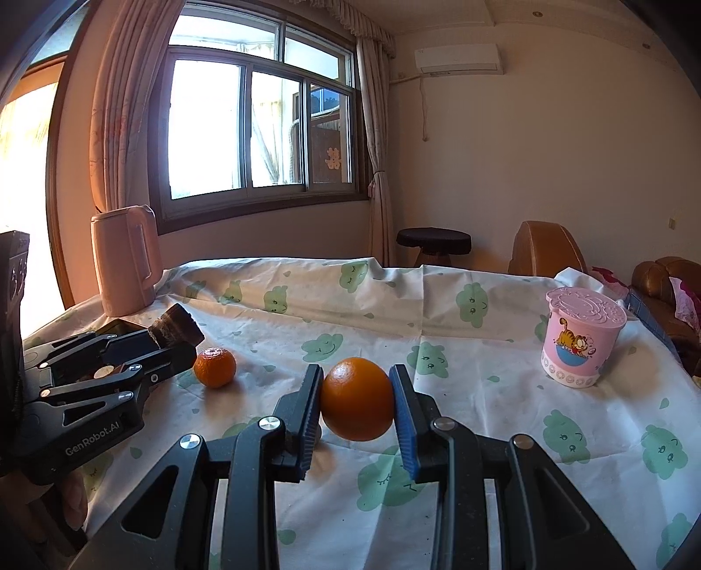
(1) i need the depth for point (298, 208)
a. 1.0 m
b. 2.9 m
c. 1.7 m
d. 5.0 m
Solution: c. 1.7 m
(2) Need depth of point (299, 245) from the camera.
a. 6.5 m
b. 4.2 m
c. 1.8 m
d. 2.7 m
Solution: c. 1.8 m
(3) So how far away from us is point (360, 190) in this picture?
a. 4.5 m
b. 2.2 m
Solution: b. 2.2 m
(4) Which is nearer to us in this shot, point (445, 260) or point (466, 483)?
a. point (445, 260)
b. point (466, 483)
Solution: b. point (466, 483)
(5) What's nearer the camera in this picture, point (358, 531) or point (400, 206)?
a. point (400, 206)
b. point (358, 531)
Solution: b. point (358, 531)
